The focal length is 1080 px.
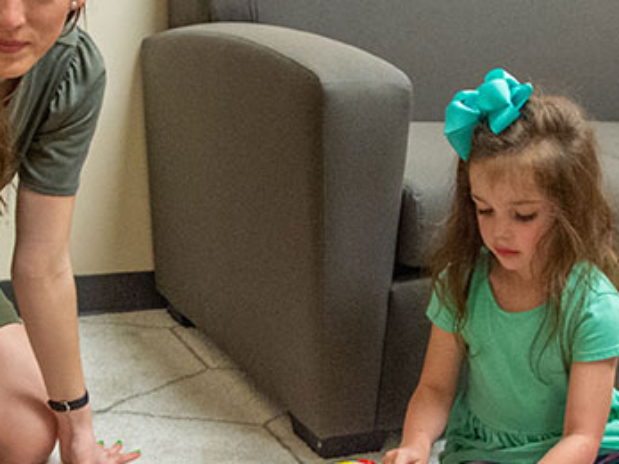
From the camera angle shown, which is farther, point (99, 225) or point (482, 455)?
point (99, 225)

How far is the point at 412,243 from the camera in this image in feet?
5.02

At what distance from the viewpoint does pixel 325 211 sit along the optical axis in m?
1.45

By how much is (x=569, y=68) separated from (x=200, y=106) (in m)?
0.83

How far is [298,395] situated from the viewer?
1597 millimetres

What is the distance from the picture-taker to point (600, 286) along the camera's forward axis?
4.47ft

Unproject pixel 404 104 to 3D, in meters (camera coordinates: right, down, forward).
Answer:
(0.13, -0.17, 1.44)

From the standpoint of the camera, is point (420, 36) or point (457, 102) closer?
point (457, 102)

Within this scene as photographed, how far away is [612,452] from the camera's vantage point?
1.42m

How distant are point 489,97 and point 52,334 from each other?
653mm

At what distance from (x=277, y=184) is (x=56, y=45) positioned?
0.39 m

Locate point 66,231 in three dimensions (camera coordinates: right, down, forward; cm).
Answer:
(-32, 0, 142)

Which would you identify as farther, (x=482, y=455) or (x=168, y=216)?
(x=168, y=216)

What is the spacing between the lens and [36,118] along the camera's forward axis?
1.36 metres

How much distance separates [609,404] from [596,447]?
0.19 ft

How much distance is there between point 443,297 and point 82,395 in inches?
20.0

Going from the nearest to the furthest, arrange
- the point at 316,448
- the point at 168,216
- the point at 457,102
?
the point at 457,102 < the point at 316,448 < the point at 168,216

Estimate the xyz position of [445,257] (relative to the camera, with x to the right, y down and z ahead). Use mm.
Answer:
(182, 35, 1447)

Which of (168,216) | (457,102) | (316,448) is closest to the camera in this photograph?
(457,102)

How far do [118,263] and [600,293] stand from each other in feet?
3.50

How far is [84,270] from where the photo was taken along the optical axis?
2086 millimetres

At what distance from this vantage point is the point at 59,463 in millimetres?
1515

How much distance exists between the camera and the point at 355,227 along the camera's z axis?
1.47 m
